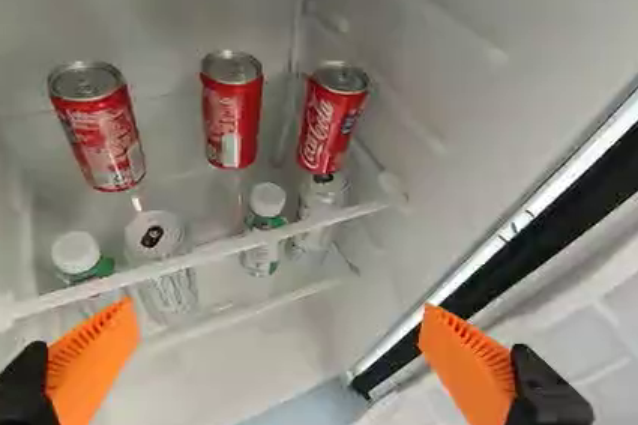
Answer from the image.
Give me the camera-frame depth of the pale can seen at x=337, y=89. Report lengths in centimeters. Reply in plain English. It's roughly 31.8 cm from the lens.
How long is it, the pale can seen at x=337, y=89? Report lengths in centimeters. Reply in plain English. That's around 10.9 cm.
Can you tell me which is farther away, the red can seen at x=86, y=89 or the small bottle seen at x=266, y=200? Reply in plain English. The small bottle is farther.
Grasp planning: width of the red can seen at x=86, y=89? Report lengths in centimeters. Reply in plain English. Probably around 5.5 cm.
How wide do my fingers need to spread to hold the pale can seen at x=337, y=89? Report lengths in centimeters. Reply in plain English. It measures about 5.0 cm.
